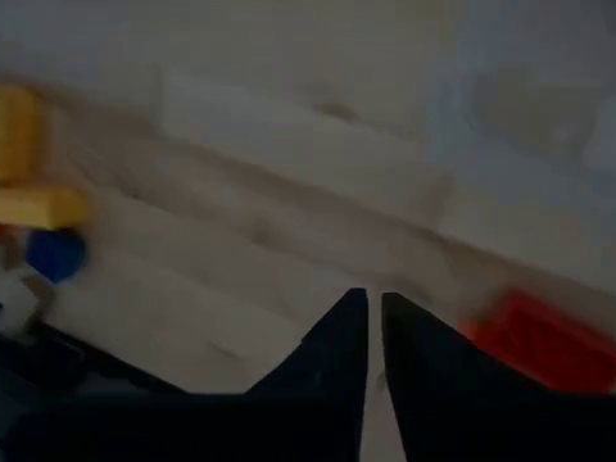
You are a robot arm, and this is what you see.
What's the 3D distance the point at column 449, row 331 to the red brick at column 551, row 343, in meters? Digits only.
0.167
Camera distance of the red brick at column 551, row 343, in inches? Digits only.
8.1
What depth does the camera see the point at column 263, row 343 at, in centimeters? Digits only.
30.2
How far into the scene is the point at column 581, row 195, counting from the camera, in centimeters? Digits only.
19.9
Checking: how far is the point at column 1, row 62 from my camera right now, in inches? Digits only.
12.3
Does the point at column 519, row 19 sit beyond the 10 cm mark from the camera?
yes
